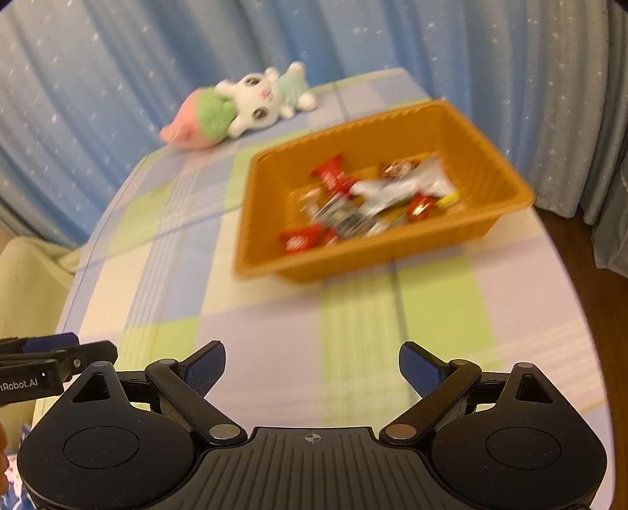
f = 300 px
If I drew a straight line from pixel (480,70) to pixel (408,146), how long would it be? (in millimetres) 608mm
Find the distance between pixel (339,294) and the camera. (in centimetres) 29.0cm
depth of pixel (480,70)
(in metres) 0.655m
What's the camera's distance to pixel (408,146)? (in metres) 0.371m
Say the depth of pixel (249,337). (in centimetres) 29.2cm
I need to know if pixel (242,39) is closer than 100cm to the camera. yep
